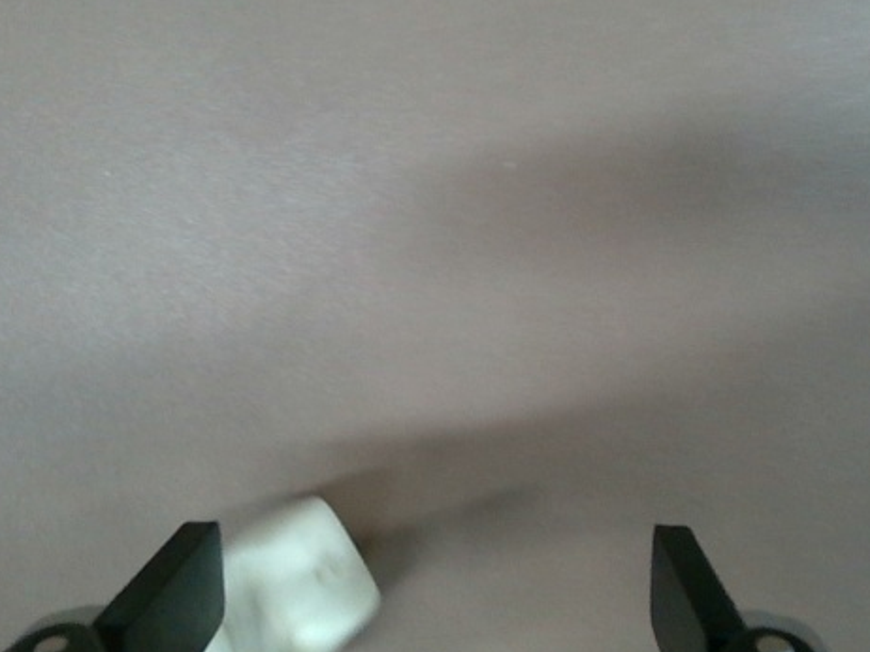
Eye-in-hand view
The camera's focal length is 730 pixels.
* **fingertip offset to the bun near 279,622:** Left 3.8 cm, down 1.7 cm and forward 0.6 cm
